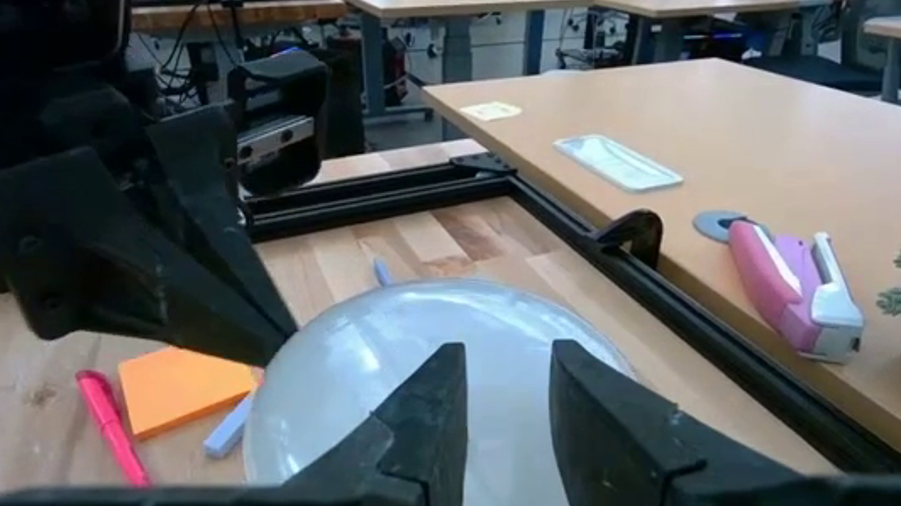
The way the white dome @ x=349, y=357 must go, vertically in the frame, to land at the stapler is up.
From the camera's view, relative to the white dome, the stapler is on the right.
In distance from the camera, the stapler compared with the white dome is farther.
